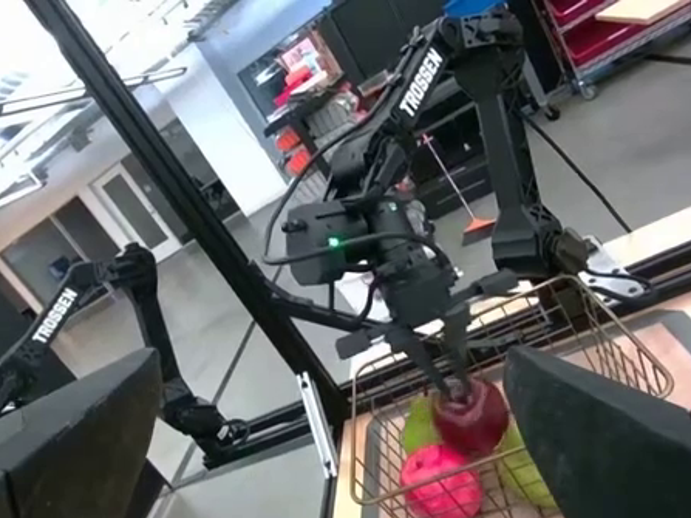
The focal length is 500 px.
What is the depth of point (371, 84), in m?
3.93
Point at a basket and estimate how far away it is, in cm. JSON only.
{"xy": [554, 319], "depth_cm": 65.0}
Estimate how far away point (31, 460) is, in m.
0.06
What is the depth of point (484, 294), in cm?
46.0
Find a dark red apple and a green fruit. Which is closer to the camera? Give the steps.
Dark red apple: pixel (472, 418), depth ≈ 48.1 cm
Green fruit: pixel (421, 435), depth ≈ 56.0 cm
Comparison: 48.1 < 56.0
Closer: dark red apple
